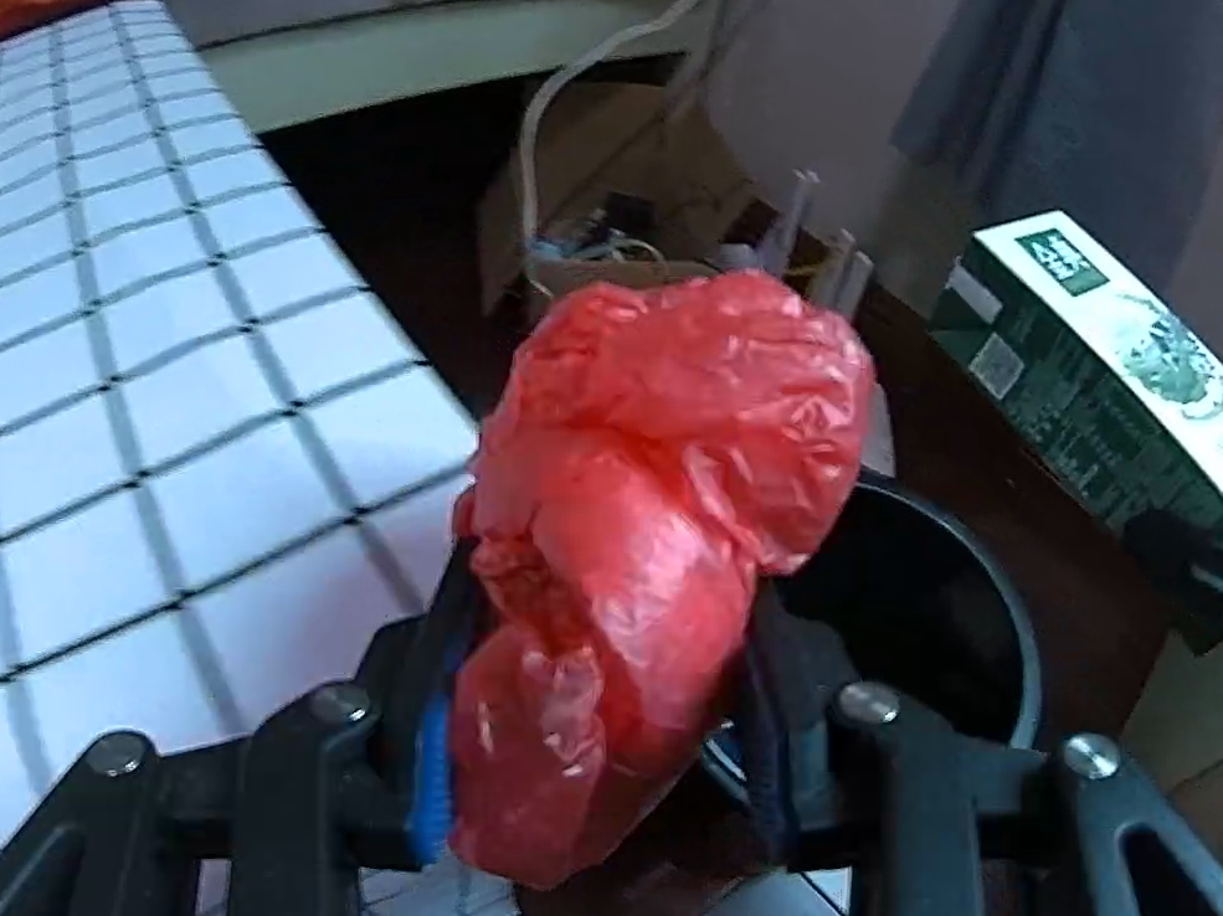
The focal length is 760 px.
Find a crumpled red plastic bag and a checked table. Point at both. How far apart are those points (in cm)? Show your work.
Crumpled red plastic bag: pixel (661, 515), depth ≈ 9.4 cm
Checked table: pixel (0, 413), depth ≈ 16.9 cm
Gap across the image ≈ 18.1 cm
Depth gap = 16.9 − 9.4 = 7.5 cm
Total distance = √(gap across the image² + depth gap²) = √(18.1² + 7.5²) = 19.6 cm
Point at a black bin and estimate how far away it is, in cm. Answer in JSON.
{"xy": [946, 615], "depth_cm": 45.7}
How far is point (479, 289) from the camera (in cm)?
92.8
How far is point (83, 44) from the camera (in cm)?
36.7
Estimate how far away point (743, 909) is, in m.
0.46
